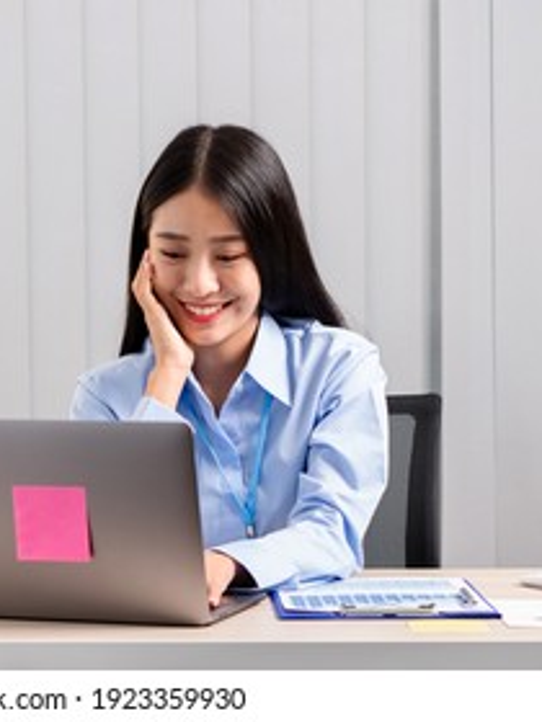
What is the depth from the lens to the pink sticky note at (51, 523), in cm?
192.5
